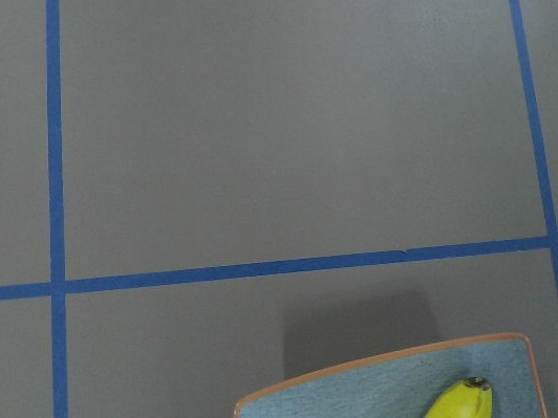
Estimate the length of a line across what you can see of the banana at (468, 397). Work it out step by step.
Real size ≈ 3.3 cm
Opposite edges: (438, 397), (491, 397)
Size in the image = 491 - 438 = 53 px
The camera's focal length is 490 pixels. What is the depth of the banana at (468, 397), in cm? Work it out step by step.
Depth = focal length * real size / size in the image = 490 * 3.3 / 53 = 30.5 cm
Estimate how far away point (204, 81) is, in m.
0.401
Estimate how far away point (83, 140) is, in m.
0.382
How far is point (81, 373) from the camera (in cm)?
35.7
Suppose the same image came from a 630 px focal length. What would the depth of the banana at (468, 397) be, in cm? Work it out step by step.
Depth = focal length * real size / size in the image = 630 * 3.3 / 53 = 39.2 cm
